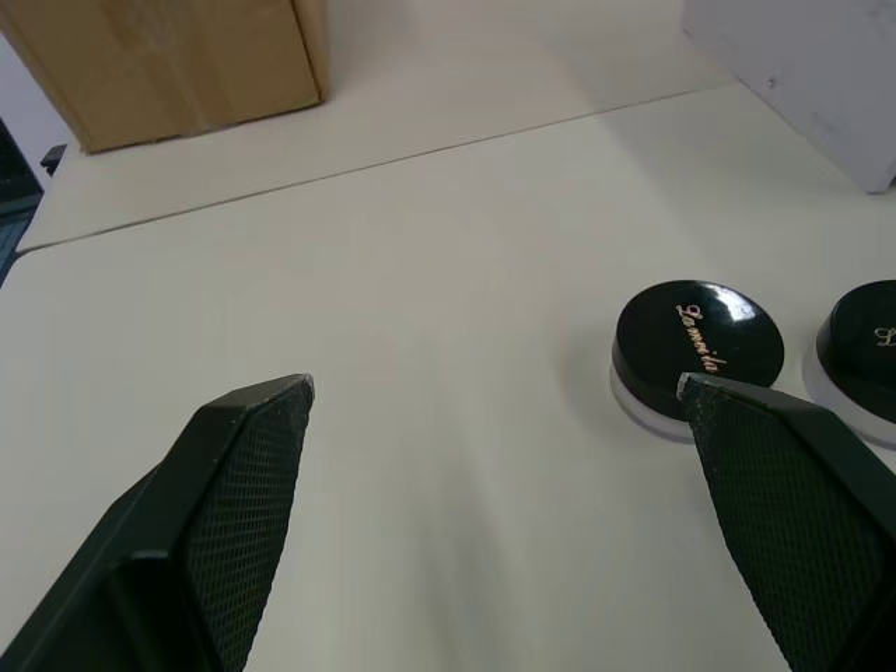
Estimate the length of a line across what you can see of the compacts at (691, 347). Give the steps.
True span ≈ 5.6 cm
Edge pixels: (618, 400), (755, 303)
Span in the image = √((755 - 618)² + (400 - 303)²) = 168 px
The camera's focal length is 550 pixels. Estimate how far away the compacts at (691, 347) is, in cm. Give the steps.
Depth = focal length × true span / span in the image = 550 × 5.6 / 168 = 18.3 cm
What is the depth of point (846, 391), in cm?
17.4
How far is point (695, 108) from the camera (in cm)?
30.7
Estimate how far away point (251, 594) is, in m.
0.071
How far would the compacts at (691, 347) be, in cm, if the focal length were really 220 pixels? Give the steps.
Depth = focal length × true span / span in the image = 220 × 5.6 / 168 = 7.3 cm
